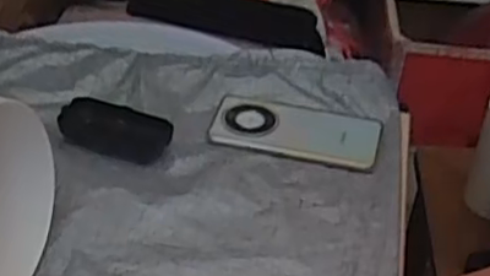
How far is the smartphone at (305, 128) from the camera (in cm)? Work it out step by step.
Opposite edges: (214, 118), (379, 147)
True size across the line of sight ~ 17.0 cm
Size in pixels = sqrt((379 - 214)**2 + (147 - 118)**2) = 168 px
Focal length ~ 750 px
Depth = focal length * true size / size in pixels = 750 * 17.0 / 168 = 75.9 cm
